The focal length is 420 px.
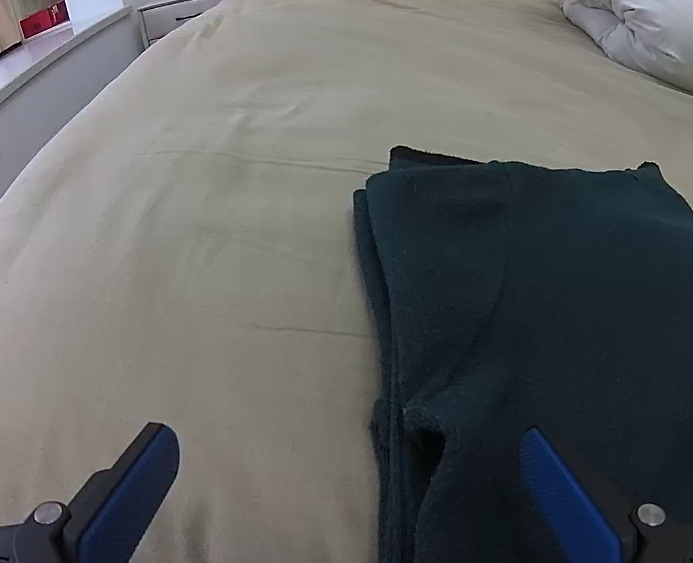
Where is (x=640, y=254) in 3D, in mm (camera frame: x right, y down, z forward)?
(156, -16, 182)

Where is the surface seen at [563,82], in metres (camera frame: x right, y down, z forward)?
(0.268, -0.252, 0.426)

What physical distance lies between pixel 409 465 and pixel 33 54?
1.778 meters

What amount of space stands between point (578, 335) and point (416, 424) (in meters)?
0.085

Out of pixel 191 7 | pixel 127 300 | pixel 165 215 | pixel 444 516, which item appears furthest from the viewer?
pixel 191 7

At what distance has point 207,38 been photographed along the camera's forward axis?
1.773ft

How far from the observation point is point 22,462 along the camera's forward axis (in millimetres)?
138

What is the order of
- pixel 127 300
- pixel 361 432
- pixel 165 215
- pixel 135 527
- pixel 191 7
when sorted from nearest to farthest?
pixel 135 527, pixel 361 432, pixel 127 300, pixel 165 215, pixel 191 7

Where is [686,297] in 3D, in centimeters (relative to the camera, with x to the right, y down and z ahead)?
(17.5, 0.5, 16.2)

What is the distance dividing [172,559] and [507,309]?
0.169m

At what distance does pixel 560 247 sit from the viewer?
189 millimetres

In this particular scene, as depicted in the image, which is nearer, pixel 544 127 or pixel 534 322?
pixel 534 322

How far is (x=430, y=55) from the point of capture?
451 millimetres

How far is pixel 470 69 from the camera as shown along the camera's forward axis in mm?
425

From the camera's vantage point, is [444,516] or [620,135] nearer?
[444,516]

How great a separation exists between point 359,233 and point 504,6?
36.97 inches

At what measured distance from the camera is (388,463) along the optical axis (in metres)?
0.142

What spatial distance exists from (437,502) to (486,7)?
3.206 feet

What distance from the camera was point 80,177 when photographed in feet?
0.948

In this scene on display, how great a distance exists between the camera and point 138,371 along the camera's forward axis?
174 mm

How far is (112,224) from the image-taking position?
24.4cm

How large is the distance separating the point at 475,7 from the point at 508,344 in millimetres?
872

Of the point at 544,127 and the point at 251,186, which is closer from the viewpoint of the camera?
the point at 251,186
